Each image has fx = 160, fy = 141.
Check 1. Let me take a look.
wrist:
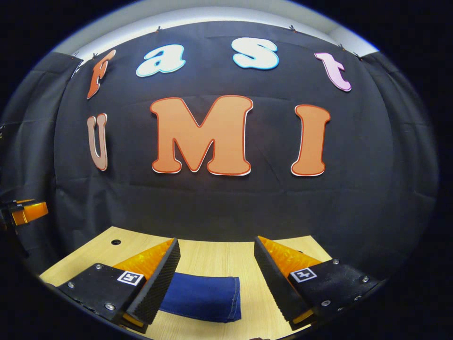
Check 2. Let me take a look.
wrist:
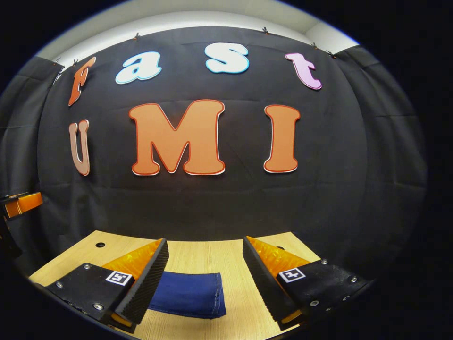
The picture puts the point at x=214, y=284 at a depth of 33.7 cm.
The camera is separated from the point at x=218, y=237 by 66.5 cm.
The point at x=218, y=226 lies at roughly 64.9 cm from the camera.
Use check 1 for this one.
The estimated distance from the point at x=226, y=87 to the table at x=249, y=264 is 78.3 cm.
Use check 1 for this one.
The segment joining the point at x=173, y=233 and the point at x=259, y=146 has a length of 58.8 cm.
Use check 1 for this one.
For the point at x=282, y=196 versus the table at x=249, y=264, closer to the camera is the table at x=249, y=264.
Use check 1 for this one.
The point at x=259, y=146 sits 56.0 cm from the camera.
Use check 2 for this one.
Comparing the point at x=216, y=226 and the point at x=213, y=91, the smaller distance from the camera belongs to the point at x=213, y=91.
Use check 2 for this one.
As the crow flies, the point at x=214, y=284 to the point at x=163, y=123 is 66.9 cm.
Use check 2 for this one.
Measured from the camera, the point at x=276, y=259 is 9.6 cm away.
